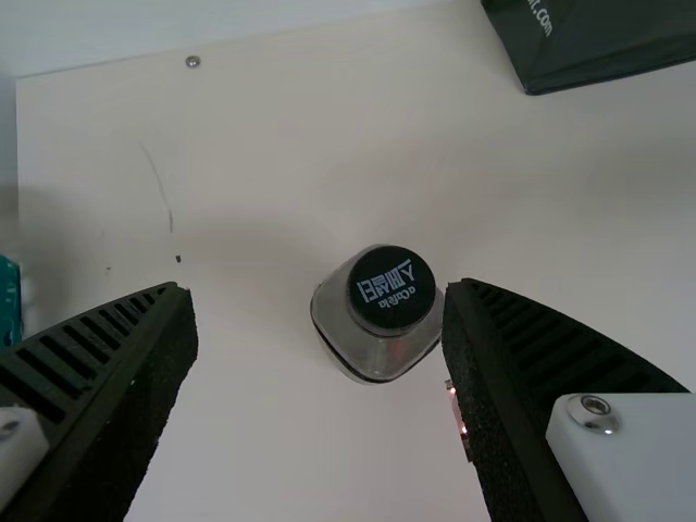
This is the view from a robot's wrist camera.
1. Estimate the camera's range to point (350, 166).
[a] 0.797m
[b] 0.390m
b
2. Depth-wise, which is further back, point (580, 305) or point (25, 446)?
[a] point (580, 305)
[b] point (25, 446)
a
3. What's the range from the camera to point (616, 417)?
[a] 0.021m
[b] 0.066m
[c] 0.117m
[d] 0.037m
b
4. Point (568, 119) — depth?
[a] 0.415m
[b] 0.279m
a
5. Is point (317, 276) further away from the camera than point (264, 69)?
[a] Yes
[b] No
b
